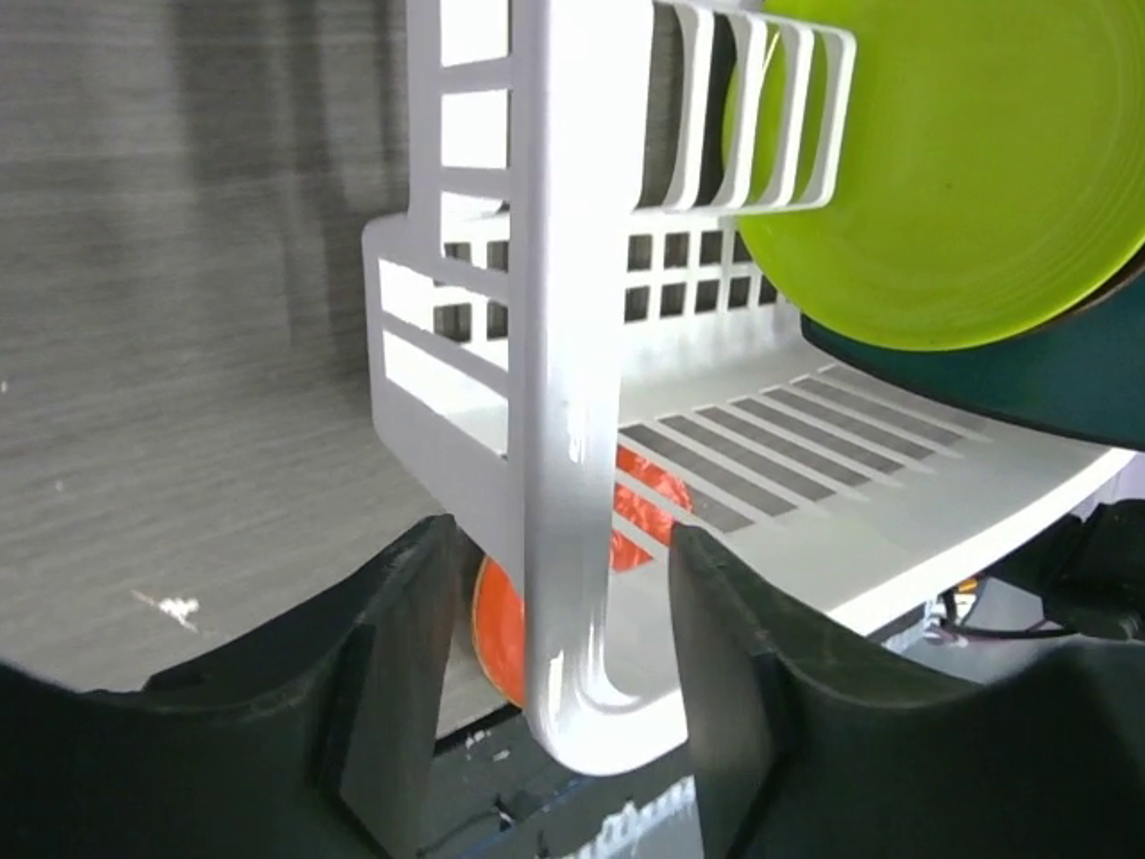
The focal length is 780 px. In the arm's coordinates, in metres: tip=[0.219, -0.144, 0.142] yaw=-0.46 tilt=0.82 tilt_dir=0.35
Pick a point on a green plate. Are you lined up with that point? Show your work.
Green plate: pixel (1027, 111)
Going straight down, the gripper lands at: (501, 494)
Error right in the image ≈ 0.188 m
Error up in the image ≈ 0.085 m
Image right, in the arm's axes = (cos(yaw), sin(yaw)) = (cos(-0.46), sin(-0.46)) = (0.896, -0.444)
Image up, in the arm's axes = (-sin(yaw), cos(yaw)) = (0.444, 0.896)
Move = error right * image right + error up * image up = 0.188 * (0.896, -0.444) + 0.085 * (0.444, 0.896) = (0.206, -0.007) m
Target = tip + move = (0.219, -0.144) + (0.206, -0.007) = (0.425, -0.151) m
Distance to move = sqrt(0.206^2 + (-0.007)^2) = 0.206 m
Lined up (within 0.02 m)? 0.206 >= 0.02, so no
